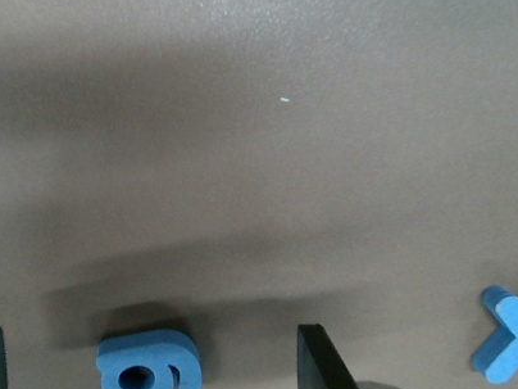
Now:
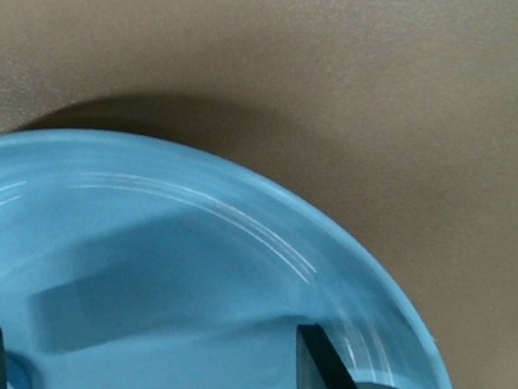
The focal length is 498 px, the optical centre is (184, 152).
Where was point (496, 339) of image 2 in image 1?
out of view
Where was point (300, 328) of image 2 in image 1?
on the gripper
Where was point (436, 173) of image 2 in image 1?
out of view
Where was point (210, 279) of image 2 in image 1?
out of view
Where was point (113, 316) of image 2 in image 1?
out of view
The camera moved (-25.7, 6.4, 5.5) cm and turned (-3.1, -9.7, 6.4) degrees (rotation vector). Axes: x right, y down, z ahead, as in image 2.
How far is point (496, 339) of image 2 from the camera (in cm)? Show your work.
Match in image 1: out of view, so can't triangulate
Depth by eye ≈ 14.8 cm
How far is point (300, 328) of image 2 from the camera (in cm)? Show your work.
Match in image 1: it moves with the camera, so can't triangulate
Depth by eye ≈ 14.3 cm
